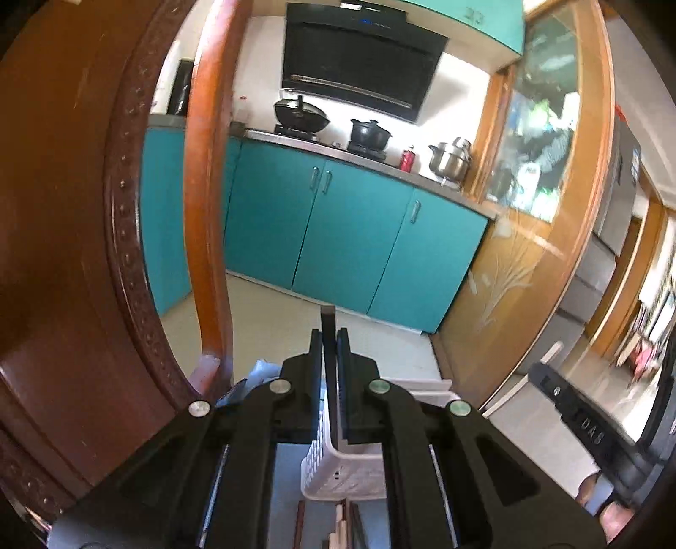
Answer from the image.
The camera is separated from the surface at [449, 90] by 4.2 feet.
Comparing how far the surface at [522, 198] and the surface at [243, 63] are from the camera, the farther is the surface at [243, 63].
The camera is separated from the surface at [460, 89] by 4.1 feet.
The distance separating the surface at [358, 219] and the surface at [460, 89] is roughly 4.1 feet.
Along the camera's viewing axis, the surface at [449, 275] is 4.0 feet out.
